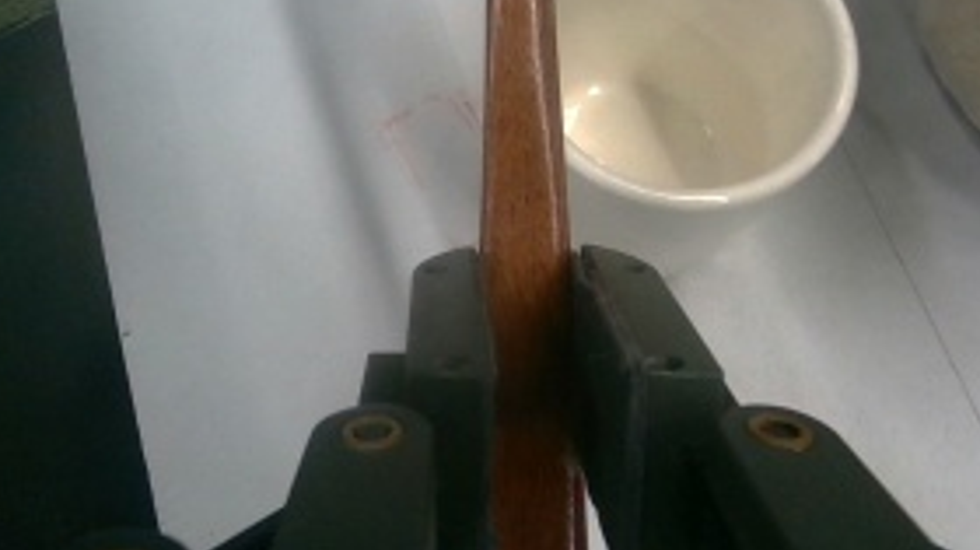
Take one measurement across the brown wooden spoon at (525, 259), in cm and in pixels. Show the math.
Physical size ≈ 1.1 cm
Endpoints: (479, 259), (567, 259)
Size in the image = 567 − 479 = 88 px
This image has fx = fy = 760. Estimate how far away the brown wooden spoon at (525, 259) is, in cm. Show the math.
Distance from the camera = focal length × physical size / size in the image = 760 × 1.1 / 88 = 9.5 cm
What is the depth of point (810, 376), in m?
0.190
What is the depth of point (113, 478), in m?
0.249
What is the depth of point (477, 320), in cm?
8.4
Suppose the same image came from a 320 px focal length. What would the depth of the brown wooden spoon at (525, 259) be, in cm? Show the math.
Distance from the camera = focal length × physical size / size in the image = 320 × 1.1 / 88 = 4.0 cm
